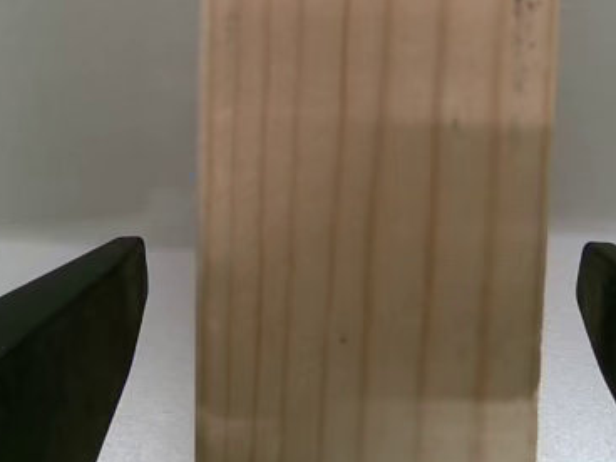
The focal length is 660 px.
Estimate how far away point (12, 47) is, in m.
0.12
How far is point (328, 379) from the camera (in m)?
0.07
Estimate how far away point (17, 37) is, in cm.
12.2
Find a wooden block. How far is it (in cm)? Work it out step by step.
Position in the image: (375, 82)
Opposite edges: (201, 245), (544, 252)
Apparent size = sqrt((544 - 201)^2 + (252 - 245)^2) = 343 px
Physical size ≈ 3.5 cm
Depth = focal length * physical size / apparent size = 660 * 3.5 / 343 = 6.7 cm
